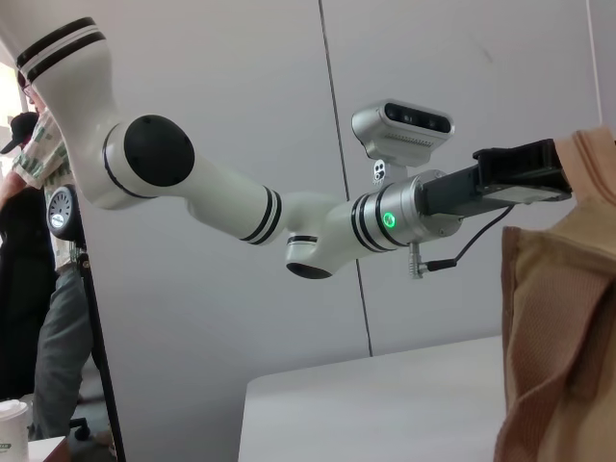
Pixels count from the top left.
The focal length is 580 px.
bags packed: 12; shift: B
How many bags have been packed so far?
12 bags
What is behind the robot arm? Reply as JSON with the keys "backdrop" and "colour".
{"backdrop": "plain wall panels", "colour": "grey"}
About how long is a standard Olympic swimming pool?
An Olympic swimming pool is 50 metres long.
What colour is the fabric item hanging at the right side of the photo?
Tan or light brown
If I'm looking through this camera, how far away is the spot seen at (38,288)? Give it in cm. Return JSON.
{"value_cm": 193.7}
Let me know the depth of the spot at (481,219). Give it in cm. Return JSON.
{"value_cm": 91.4}
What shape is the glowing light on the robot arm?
The glowing light is round, like a small ring.
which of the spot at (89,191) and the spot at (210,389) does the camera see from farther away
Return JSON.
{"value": "spot at (210,389)"}
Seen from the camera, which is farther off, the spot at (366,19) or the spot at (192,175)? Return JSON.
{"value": "spot at (366,19)"}
